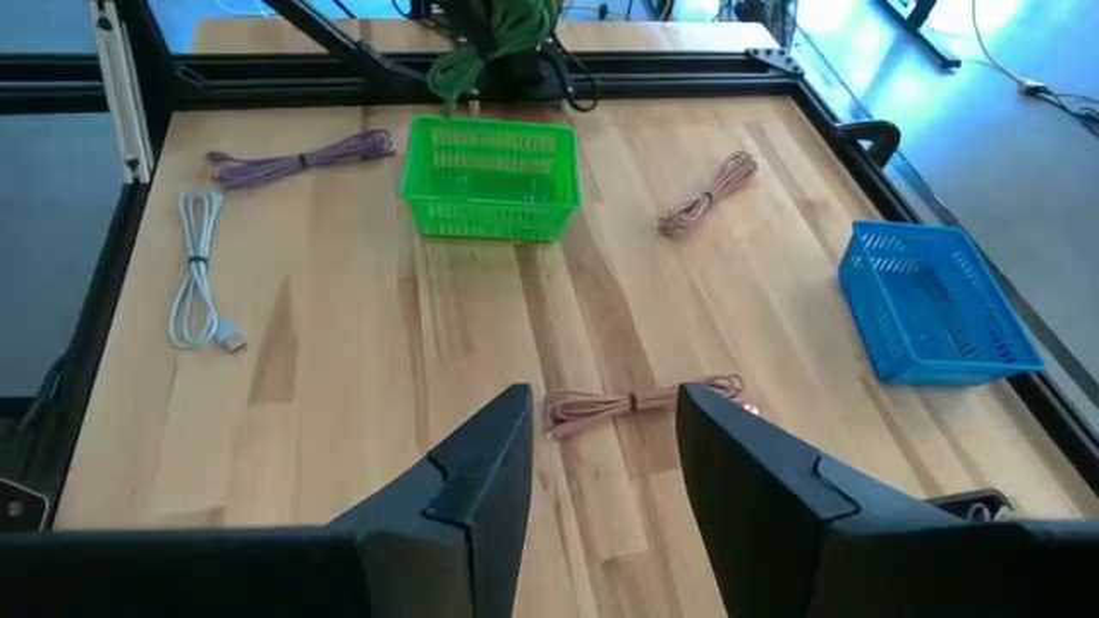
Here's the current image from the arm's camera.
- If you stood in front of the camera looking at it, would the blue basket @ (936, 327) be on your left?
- Yes.
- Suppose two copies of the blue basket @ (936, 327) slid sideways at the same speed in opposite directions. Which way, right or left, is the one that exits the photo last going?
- Left.
